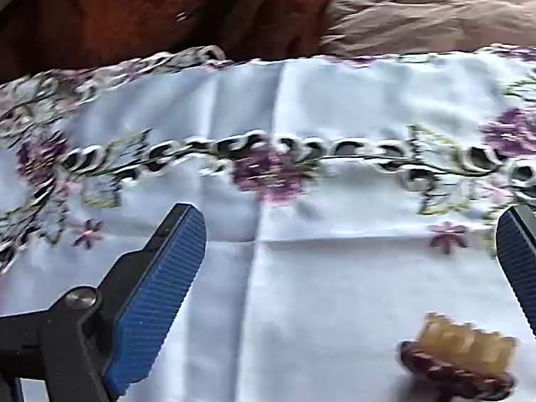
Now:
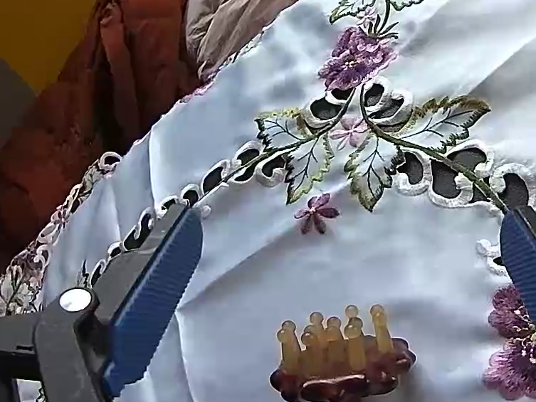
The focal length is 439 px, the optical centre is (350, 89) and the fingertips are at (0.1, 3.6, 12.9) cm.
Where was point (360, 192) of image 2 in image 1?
[491, 240]
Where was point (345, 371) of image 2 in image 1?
[484, 371]
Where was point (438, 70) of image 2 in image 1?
out of view
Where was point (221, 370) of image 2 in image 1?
[294, 321]
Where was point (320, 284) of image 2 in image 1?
[431, 292]
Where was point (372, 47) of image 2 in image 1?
[532, 136]
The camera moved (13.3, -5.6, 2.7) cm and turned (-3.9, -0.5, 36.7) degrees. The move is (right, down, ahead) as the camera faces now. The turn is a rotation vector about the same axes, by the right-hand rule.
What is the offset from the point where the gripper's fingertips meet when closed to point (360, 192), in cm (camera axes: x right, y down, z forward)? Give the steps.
Match in image 1: (491, 240)
Lens distortion: too large to triangulate
Estimated depth ≈ 26.0 cm
Right of the camera = (x - centre x) * depth / focal length = (360 - 350) * 26.0 / 439 = 0.6 cm
Down from the camera = (y - centre y) * depth / focal length = (192 - 89) * 26.0 / 439 = 6.1 cm
From the fingertips = (right, down, depth) - fingertips = (0.6, 6.1, 26.0) - (0.1, 3.6, 12.9) = (0.5, 2.5, 13.1) cm
Is that point where the fingertips would close? no
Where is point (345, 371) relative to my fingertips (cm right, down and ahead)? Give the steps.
Match in image 1: (484, 371)
Lens distortion: too large to triangulate
Estimated depth ≈ 14.9 cm
Right of the camera ≈ -0.2 cm
Down from the camera ≈ 11.3 cm
From the fingertips = (right, down, depth) - fingertips = (-0.2, 11.3, 14.9) - (0.1, 3.6, 12.9) = (-0.3, 7.7, 2.0) cm
Is that point where the fingertips would close? no
